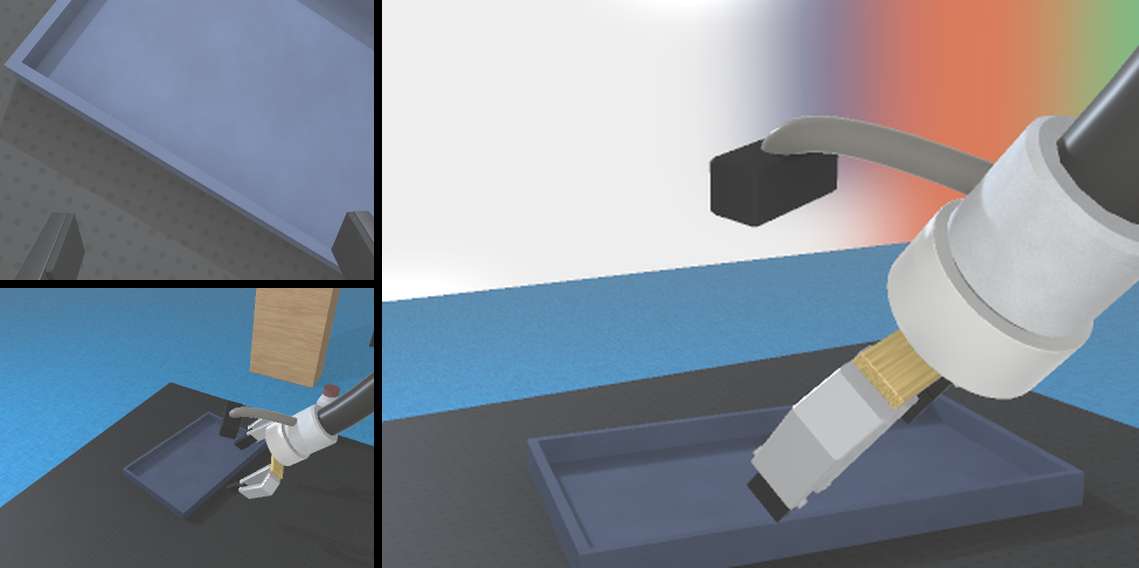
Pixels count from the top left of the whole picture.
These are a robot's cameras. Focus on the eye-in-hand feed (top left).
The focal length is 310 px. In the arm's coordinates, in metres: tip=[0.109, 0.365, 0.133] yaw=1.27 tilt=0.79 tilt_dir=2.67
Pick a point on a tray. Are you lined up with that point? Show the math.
Tray: pixel (233, 96)
Where the gripper would land if lowered straight down: (182, 222)
Error right in the picture ≈ 0.030 m
Error up in the picture ≈ 0.070 m
Picture right, in the arm's axes = (cos(yaw), sin(yaw)) = (cos(1.27), sin(1.27)) = (0.296, 0.955)
Picture up, in the arm's axes = (-sin(yaw), cos(yaw)) = (-0.955, 0.296)
Move = error right × picture right + error up × picture up = 0.030 × (0.296, 0.955) + 0.070 × (-0.955, 0.296) = (-0.058, 0.049) m
Target = tip + move = (0.109, 0.365) + (-0.058, 0.049) = (0.051, 0.414) m
Distance to move = √((-0.058)² + 0.049²) = 0.076 m
Lined up (within 0.02 m)? 0.076 ≥ 0.02, so no
